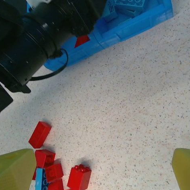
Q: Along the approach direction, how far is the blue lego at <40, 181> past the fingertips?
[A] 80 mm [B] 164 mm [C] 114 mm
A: B
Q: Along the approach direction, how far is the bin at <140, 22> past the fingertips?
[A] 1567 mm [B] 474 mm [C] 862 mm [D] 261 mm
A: D
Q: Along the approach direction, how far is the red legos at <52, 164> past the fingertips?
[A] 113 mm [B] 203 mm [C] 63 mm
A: B
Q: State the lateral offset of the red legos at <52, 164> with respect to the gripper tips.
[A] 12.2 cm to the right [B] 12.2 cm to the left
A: B
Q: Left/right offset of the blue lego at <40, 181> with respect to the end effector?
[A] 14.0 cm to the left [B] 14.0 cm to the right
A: A
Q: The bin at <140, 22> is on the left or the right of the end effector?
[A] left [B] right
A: B
